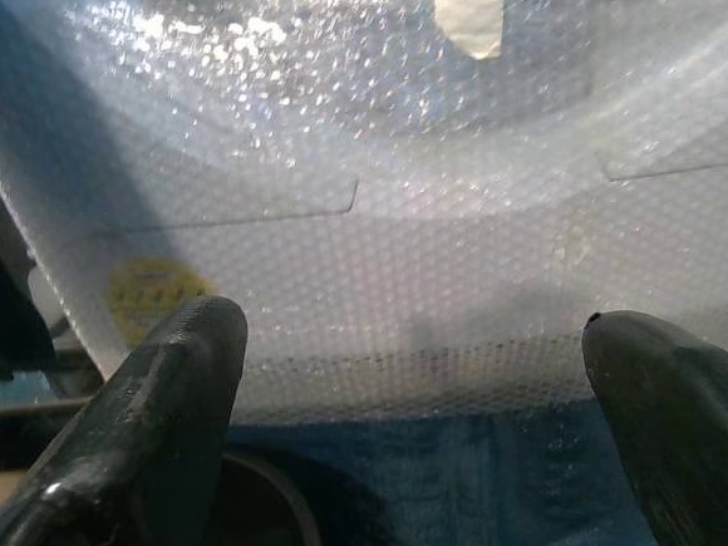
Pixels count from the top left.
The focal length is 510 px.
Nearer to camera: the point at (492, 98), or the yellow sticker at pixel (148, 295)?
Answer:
point at (492, 98)
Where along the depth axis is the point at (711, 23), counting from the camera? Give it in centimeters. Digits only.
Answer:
24.4
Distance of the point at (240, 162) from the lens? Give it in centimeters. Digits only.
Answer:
26.9
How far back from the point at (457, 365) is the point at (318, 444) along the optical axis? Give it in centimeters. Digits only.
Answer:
5.2
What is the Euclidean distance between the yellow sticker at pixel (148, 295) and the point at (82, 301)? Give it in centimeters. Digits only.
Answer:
4.7
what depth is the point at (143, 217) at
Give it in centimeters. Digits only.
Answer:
28.7
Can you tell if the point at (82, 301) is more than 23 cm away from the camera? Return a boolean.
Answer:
True
